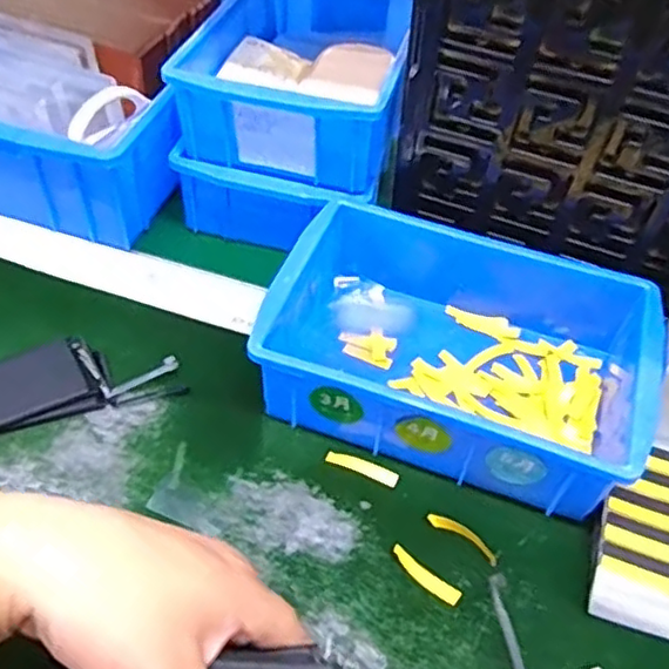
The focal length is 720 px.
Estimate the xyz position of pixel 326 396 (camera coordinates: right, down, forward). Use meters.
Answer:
(-0.004, 0.032, 0.370)

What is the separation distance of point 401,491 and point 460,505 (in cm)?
3.1

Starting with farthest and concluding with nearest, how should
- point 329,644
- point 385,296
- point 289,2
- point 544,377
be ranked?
point 289,2, point 385,296, point 544,377, point 329,644

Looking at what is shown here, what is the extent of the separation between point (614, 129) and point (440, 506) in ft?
0.686

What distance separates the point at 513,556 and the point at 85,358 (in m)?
0.256

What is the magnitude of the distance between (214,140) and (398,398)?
20.7cm

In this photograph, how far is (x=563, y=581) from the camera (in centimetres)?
35.1

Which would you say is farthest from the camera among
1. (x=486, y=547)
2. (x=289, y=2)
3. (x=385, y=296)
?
(x=289, y=2)

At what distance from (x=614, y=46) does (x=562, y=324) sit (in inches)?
6.69

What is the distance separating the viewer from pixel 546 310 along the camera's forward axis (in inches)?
17.22

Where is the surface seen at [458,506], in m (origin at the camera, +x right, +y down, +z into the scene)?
(0.064, 0.089, 0.372)

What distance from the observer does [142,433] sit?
389 mm

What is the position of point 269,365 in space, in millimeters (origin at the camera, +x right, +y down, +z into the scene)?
(-33, 16, 363)

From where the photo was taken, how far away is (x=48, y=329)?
42.6 cm

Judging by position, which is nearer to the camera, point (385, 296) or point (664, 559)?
point (664, 559)

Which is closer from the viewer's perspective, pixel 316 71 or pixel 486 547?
pixel 486 547

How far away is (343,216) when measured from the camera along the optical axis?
0.433 metres

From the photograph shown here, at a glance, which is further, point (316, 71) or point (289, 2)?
point (289, 2)

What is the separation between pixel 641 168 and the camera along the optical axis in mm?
366

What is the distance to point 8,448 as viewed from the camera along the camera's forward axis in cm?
38.1

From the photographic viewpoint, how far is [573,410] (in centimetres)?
40.5

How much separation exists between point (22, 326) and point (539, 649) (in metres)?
0.333

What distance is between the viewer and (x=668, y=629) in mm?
332
